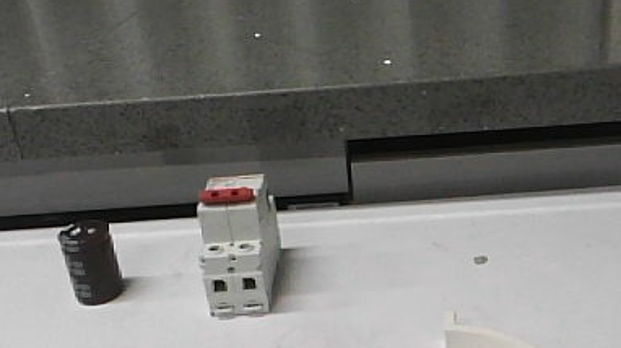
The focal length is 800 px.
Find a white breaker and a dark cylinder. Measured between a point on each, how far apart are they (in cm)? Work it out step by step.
White breaker: at (236, 208), depth ≈ 46.2 cm
Dark cylinder: at (88, 249), depth ≈ 48.7 cm
Offset across the image ≈ 9.6 cm
Depth offset = 48.7 - 46.2 = 2.5 cm
Total distance = √(offset across the image² + depth offset²) = √(9.6² + 2.5²) = 9.9 cm
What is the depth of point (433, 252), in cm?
52.5
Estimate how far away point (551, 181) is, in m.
0.591
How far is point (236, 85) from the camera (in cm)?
56.2
